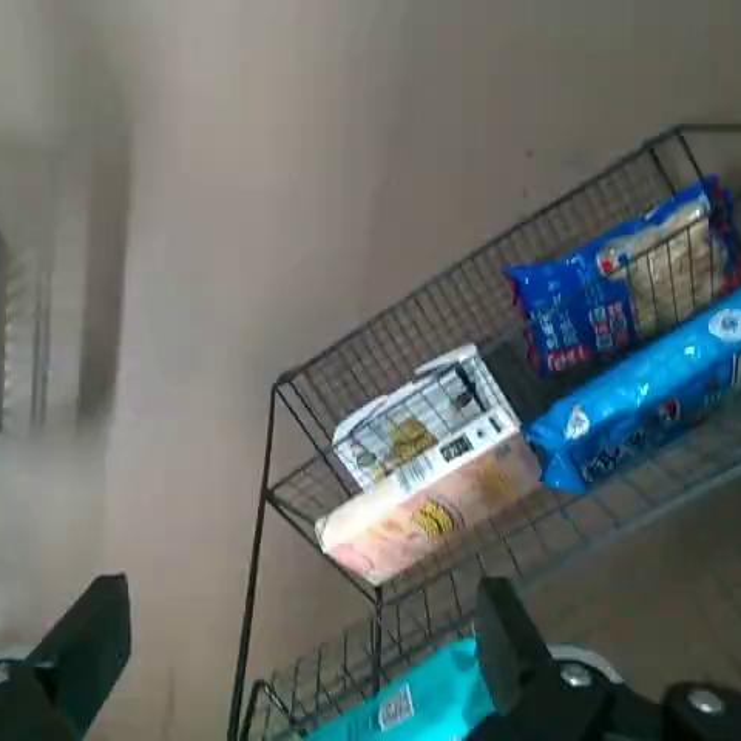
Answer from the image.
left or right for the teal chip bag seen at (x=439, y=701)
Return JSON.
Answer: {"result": "right"}
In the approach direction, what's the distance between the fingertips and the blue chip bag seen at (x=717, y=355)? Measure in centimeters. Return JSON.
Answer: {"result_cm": 21.1}
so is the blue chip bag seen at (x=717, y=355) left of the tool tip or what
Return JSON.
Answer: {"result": false}
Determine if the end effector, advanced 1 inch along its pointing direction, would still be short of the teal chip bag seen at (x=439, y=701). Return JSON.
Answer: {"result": true}
